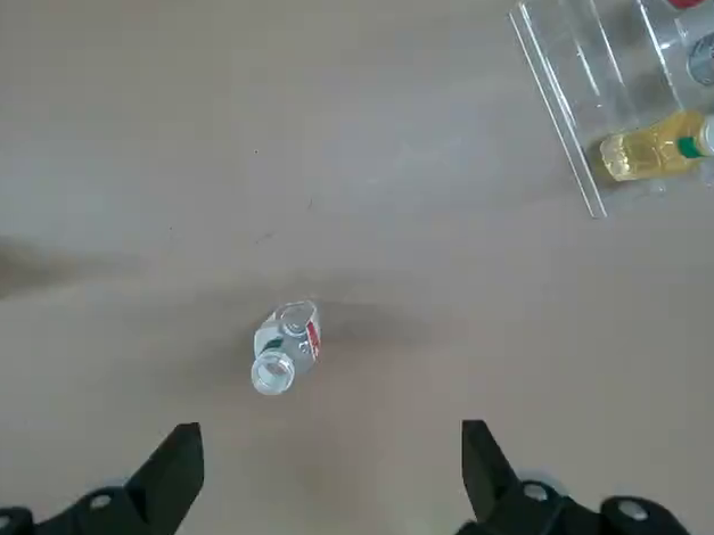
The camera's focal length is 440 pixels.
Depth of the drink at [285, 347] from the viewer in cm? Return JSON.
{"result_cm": 44.9}

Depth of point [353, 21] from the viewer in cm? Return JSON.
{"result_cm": 56.0}

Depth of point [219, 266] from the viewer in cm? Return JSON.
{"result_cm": 60.5}

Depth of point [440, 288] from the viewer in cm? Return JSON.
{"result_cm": 60.4}

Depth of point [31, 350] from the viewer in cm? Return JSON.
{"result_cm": 62.5}

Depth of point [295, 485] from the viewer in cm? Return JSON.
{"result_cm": 64.7}

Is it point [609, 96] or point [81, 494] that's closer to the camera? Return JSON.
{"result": "point [609, 96]"}

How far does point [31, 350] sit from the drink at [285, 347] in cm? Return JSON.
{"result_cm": 43.0}

